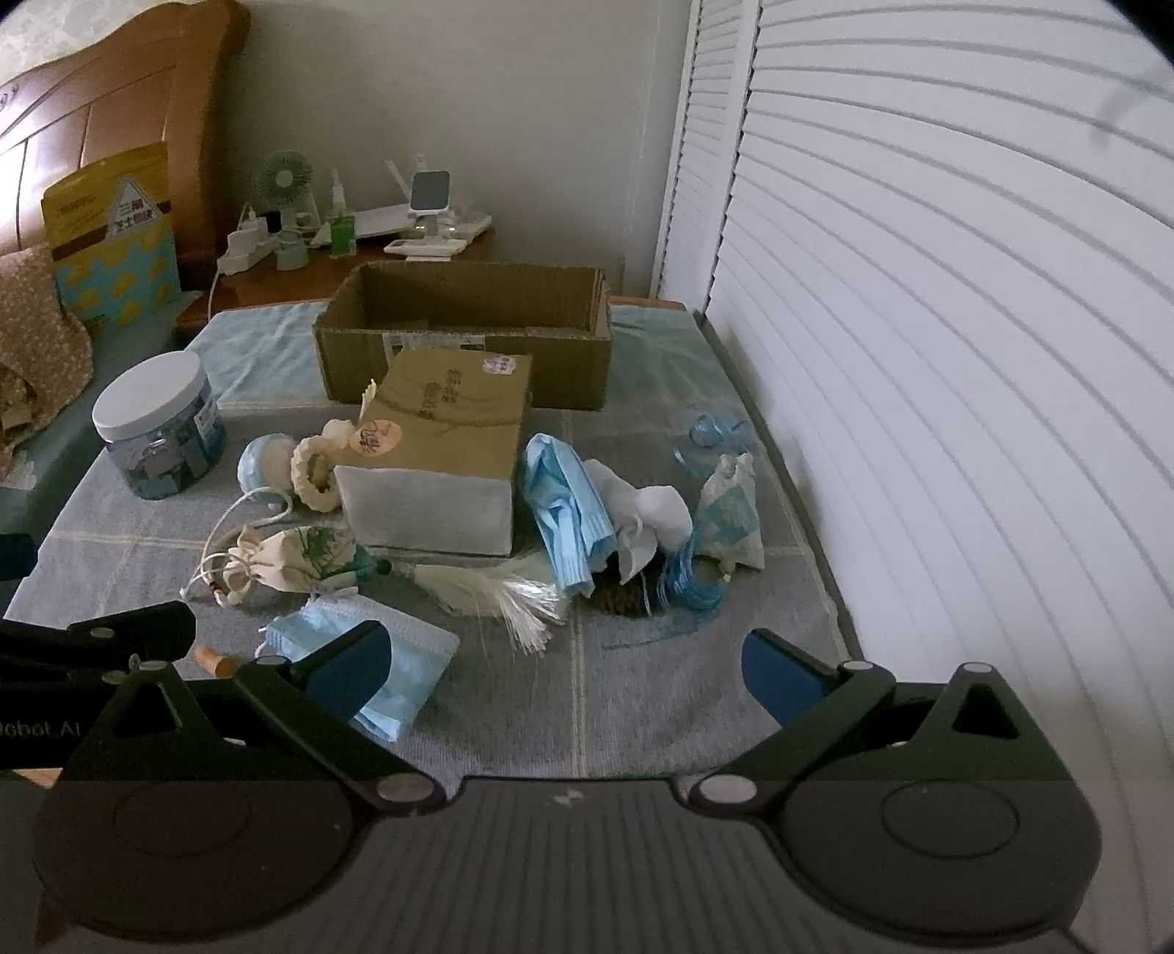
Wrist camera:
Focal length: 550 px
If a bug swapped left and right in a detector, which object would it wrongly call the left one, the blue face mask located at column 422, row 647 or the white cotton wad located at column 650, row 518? the white cotton wad
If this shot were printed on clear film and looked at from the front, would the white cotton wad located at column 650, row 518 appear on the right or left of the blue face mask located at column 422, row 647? right
